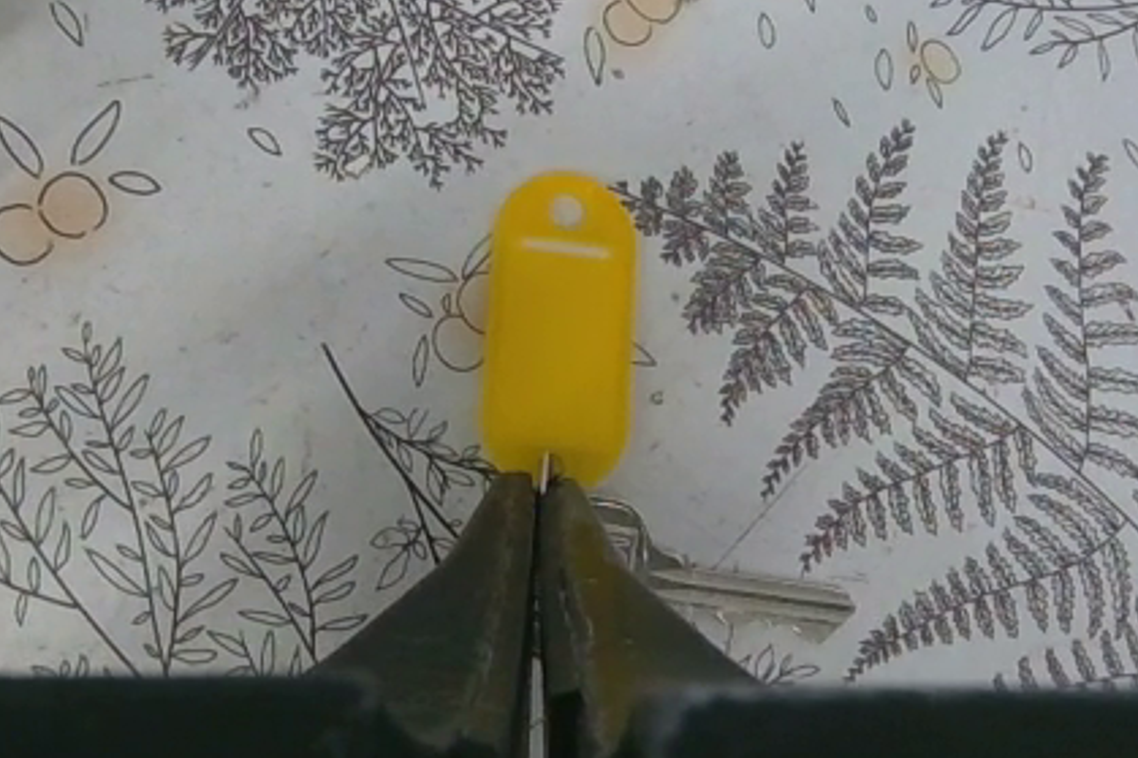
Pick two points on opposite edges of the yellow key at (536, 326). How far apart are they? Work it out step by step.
Real size ≈ 2.1 cm
Endpoints: (486, 323), (630, 332)
Apparent size = √((630 - 486)² + (332 - 323)²) = 144 px
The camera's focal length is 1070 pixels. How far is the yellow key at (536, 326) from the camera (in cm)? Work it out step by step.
Depth = focal length · real size / apparent size = 1070 · 2.1 / 144 = 15.6 cm
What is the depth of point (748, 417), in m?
0.164
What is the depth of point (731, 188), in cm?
17.0
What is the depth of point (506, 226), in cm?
15.6
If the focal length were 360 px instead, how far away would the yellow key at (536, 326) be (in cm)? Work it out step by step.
Depth = focal length · real size / apparent size = 360 · 2.1 / 144 = 5.2 cm
